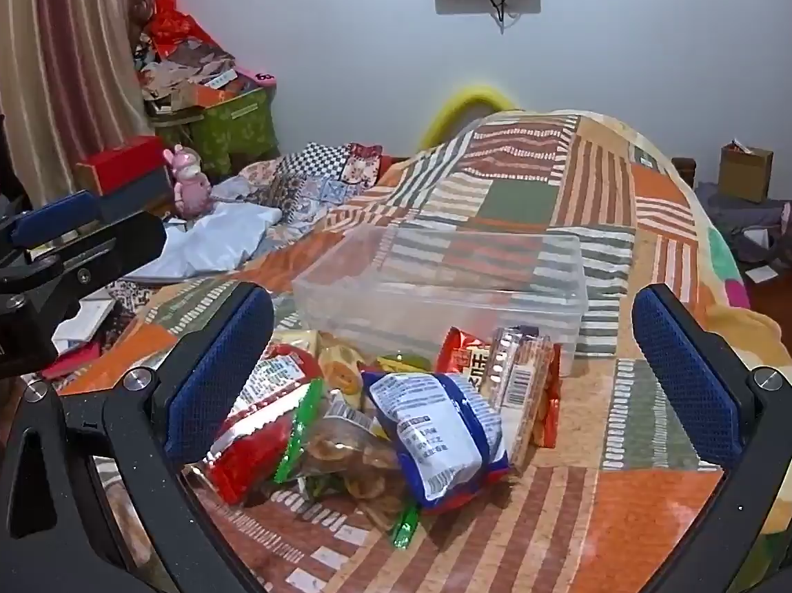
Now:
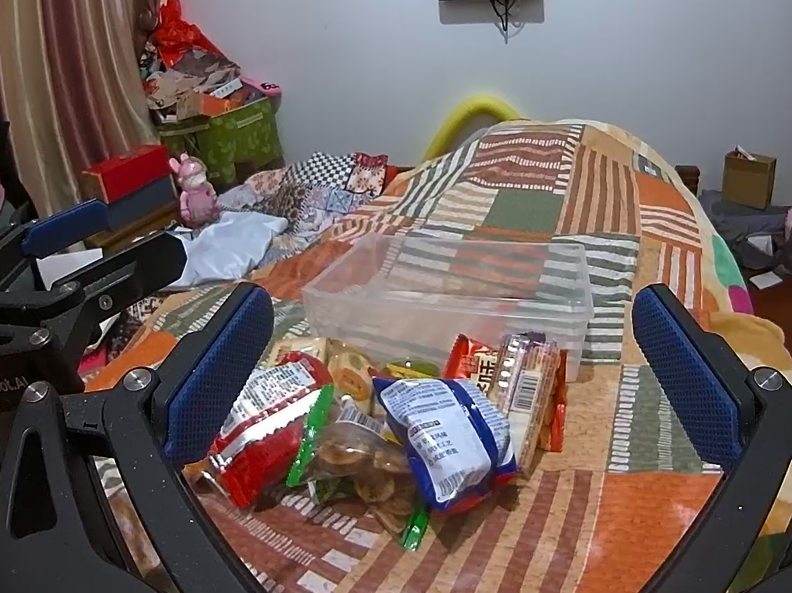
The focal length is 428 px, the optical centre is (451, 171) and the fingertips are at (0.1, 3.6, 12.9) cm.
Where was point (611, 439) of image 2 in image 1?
[605, 435]
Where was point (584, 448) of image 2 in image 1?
[577, 444]
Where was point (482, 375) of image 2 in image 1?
[474, 368]
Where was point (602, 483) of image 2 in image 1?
[596, 480]
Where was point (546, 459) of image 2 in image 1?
[540, 455]
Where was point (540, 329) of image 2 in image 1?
[534, 323]
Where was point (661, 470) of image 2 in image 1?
[656, 467]
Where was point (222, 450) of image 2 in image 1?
[212, 446]
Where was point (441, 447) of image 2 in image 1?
[431, 444]
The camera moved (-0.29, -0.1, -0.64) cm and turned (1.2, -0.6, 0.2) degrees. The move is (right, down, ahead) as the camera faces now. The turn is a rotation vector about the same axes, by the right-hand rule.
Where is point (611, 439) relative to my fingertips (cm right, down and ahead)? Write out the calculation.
In image 1: (605, 435)
Lens distortion: too large to triangulate
Depth ≈ 25.9 cm
Right of the camera ≈ 12.0 cm
Down from the camera ≈ 20.3 cm
From the fingertips = (right, down, depth) - fingertips = (12.0, 20.3, 25.9) - (0.1, 3.6, 12.9) = (11.9, 16.7, 13.0) cm
Is that point where the fingertips would close? no
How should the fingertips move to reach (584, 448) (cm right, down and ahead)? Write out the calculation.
In image 1: (577, 444)
Lens distortion: too large to triangulate
Depth ≈ 25.6 cm
Right of the camera ≈ 9.8 cm
Down from the camera ≈ 20.5 cm
From the fingertips = (right, down, depth) - fingertips = (9.8, 20.5, 25.6) - (0.1, 3.6, 12.9) = (9.7, 16.9, 12.7) cm
Is that point where the fingertips would close? no
